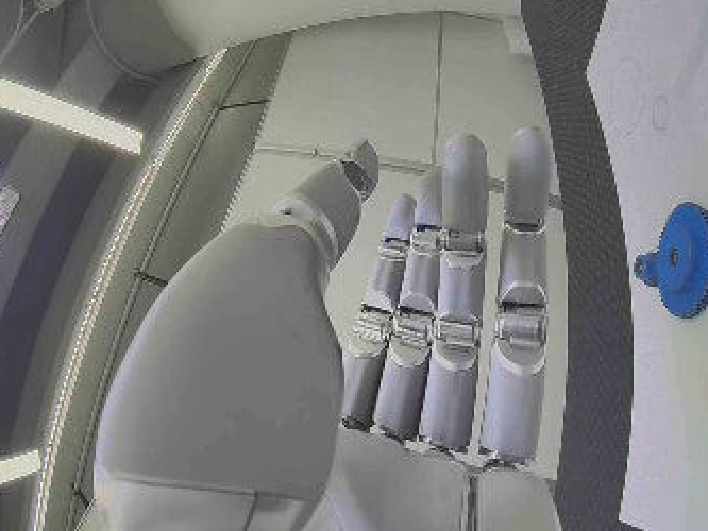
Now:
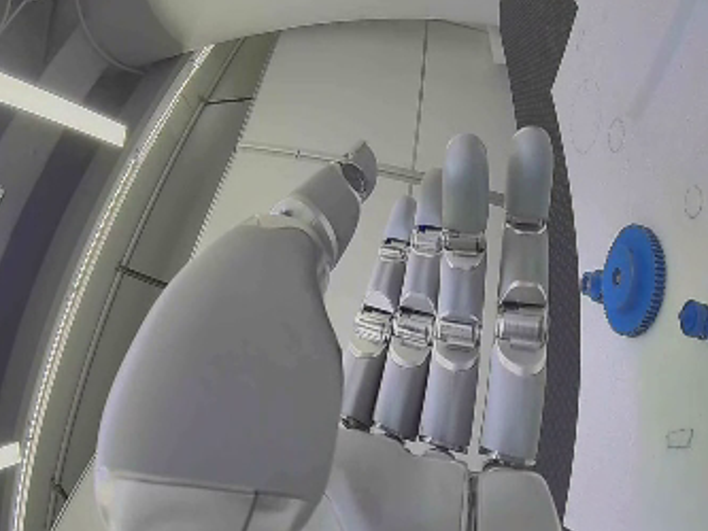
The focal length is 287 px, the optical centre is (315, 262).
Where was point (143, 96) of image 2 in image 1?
[158, 102]
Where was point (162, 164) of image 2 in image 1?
[179, 170]
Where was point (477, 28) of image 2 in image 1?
[492, 19]
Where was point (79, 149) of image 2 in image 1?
[96, 157]
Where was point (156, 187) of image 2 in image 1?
[173, 193]
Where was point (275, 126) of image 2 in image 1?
[292, 126]
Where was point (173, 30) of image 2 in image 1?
[185, 36]
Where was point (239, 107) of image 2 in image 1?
[254, 110]
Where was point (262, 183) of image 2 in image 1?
[281, 184]
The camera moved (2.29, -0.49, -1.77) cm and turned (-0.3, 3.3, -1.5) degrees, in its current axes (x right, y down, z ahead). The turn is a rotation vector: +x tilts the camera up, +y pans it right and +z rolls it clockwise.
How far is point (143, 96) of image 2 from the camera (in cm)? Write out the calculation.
Match in image 1: (158, 102)
Lens distortion: too large to triangulate
Estimated depth ≈ 140.3 cm
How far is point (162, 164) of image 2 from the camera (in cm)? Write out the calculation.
Match in image 1: (179, 170)
Lens distortion: too large to triangulate
Estimated depth ≈ 172.3 cm
